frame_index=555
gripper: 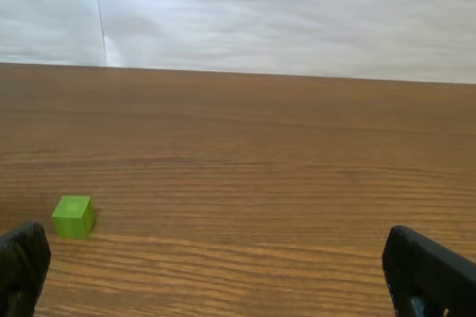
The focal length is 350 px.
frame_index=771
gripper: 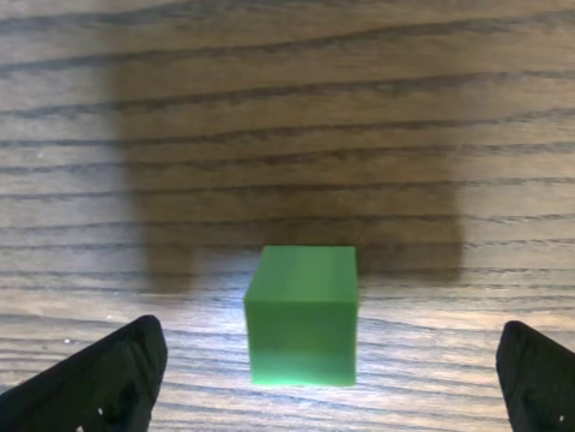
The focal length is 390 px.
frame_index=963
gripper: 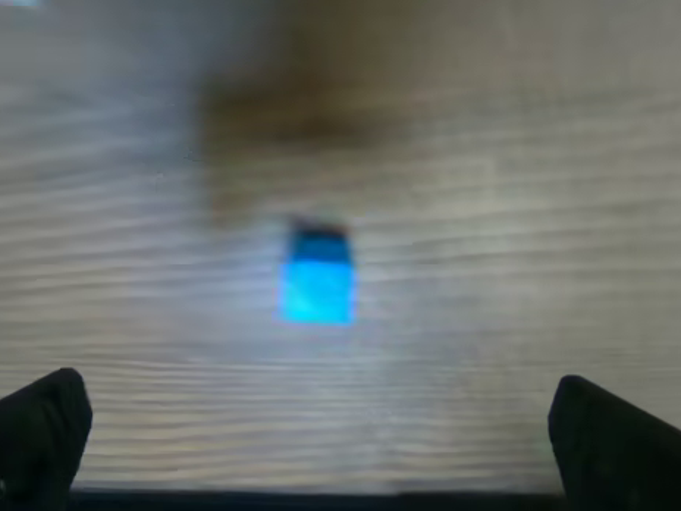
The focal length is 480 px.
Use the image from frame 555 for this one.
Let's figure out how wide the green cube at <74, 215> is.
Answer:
Roughly 1.4 inches.
